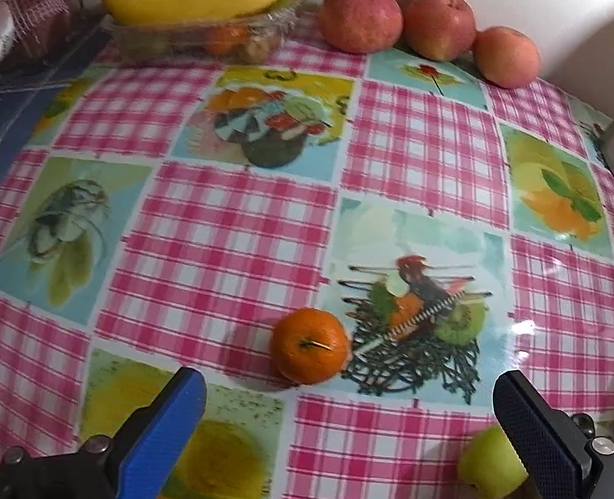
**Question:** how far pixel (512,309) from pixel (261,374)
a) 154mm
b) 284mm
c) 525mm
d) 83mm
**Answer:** a

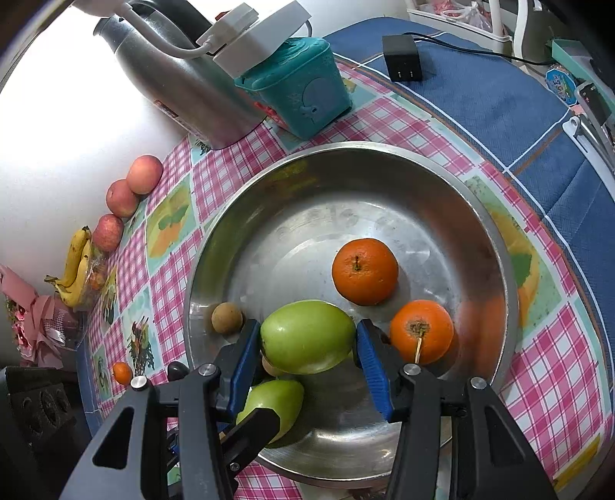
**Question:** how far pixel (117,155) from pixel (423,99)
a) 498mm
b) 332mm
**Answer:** a

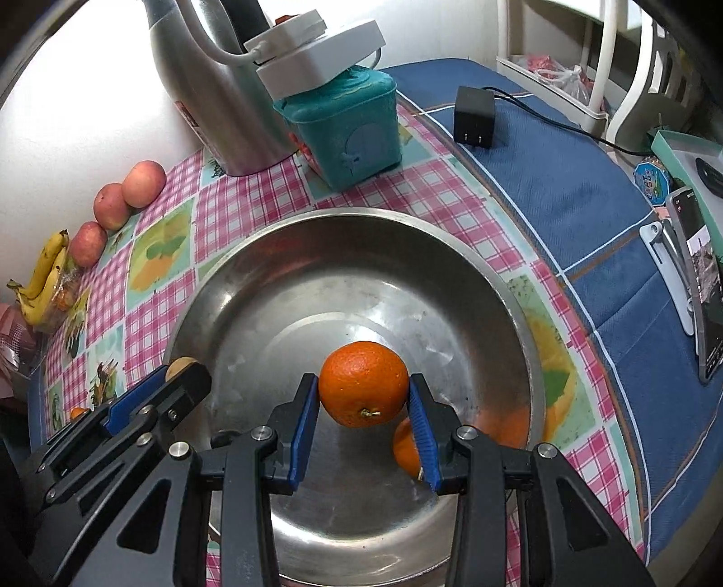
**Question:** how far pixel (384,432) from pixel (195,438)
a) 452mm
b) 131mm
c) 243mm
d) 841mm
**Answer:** b

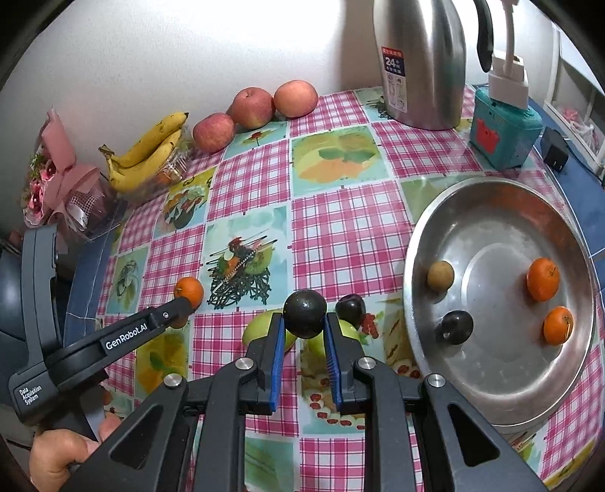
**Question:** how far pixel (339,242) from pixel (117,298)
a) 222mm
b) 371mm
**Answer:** b

